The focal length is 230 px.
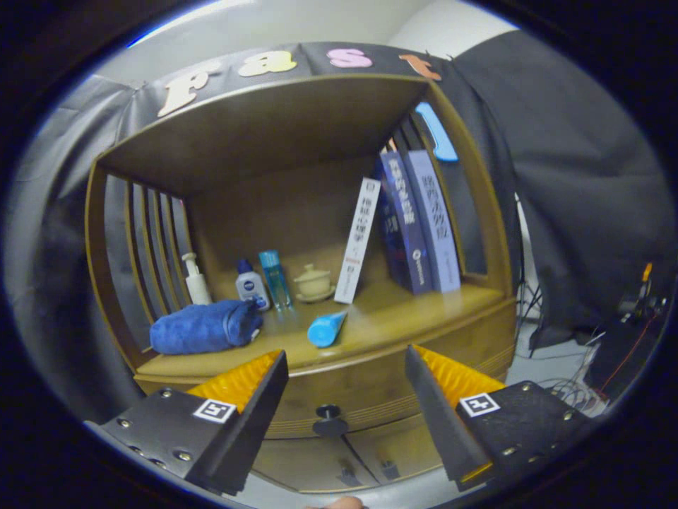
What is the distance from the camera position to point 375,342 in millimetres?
231

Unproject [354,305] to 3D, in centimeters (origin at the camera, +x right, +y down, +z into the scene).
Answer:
(2.7, 9.9, 38.7)

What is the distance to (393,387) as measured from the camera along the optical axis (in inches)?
8.22

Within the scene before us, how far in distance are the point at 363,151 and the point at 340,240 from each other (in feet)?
0.89

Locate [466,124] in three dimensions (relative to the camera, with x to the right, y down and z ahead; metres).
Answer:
(0.527, -0.639, 0.716)

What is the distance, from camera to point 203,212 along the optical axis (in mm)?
529

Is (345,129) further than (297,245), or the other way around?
(297,245)

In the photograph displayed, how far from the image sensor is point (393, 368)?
0.688ft

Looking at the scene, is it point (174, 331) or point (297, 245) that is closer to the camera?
point (174, 331)

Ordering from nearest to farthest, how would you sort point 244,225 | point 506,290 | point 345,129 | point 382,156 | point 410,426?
point 410,426 < point 506,290 < point 382,156 < point 345,129 < point 244,225

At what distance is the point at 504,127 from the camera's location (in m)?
0.73

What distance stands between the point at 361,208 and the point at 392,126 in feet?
0.77

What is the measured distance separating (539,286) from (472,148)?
1.00 meters

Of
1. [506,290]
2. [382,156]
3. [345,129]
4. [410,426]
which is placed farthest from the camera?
[345,129]

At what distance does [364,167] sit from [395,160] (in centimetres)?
24.6

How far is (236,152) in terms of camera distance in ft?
1.28

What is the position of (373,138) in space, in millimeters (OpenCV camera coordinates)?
(78, -307, 469)

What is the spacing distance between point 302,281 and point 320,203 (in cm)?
23.6

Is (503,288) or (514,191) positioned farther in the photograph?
(514,191)

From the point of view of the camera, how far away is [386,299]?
0.37 metres

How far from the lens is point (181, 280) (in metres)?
0.43

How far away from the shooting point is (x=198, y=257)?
52.8 cm

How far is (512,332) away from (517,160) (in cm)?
98.3
